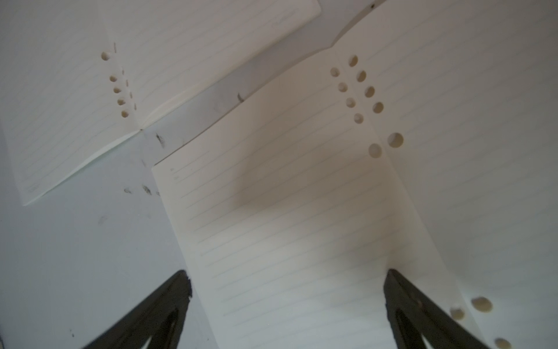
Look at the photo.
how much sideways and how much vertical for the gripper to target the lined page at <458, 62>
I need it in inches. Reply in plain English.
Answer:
Lining up the fingers on the lined page at <458, 62> means moving them 4 inches to the right and 4 inches up.
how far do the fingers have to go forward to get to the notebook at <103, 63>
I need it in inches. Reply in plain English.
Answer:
The along-axis distance from the fingertips to the notebook at <103, 63> works out to 4 inches.
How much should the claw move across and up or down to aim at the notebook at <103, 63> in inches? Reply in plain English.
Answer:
For the TCP to aim directly at the notebook at <103, 63>, the required in-plane correction is 6 inches to the left and 4 inches up.
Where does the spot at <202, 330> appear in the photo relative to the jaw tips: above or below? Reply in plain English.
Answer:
The spot at <202, 330> appears below the jaw tips in the photo.
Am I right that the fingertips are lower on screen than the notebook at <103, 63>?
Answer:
Yes.
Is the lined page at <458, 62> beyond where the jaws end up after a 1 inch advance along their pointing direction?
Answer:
Yes.
